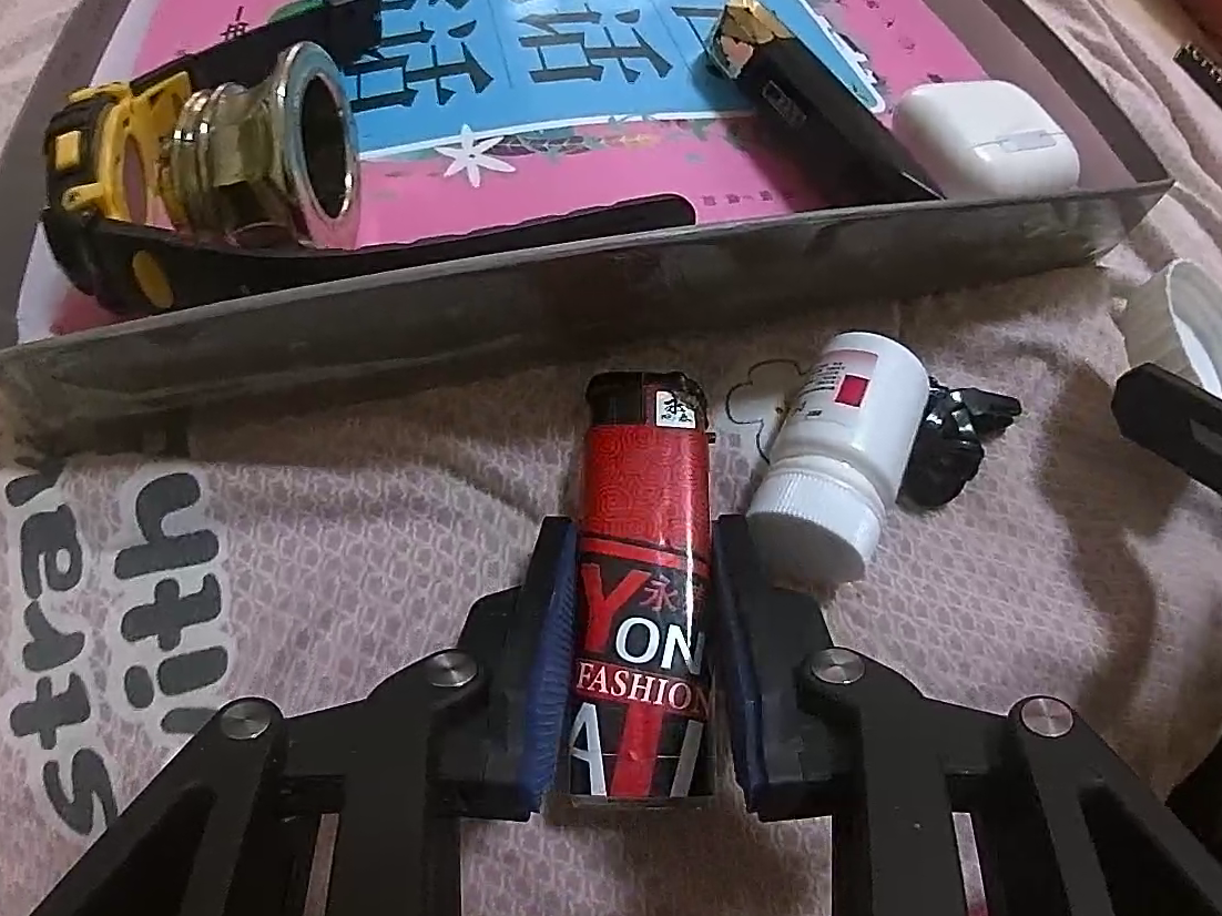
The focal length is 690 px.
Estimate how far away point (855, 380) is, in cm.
12.9
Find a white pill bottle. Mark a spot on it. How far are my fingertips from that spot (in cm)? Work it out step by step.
Where the fingertips would meet: pixel (649, 539), depth ≈ 13.1 cm
White pill bottle: pixel (818, 509), depth ≈ 11.1 cm
Ahead = object depth - fingertip depth = 11.1 - 13.1 = -2.0 cm
Right of the fingertips ≈ 2.9 cm
Down from the fingertips ≈ -1.0 cm
Straight-line distance = √(ahead² + right² + down²) = √((-2.0)² + 2.9² + (-1.0)²) = 3.7 cm
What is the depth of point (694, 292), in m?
0.128
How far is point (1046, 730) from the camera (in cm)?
6.2
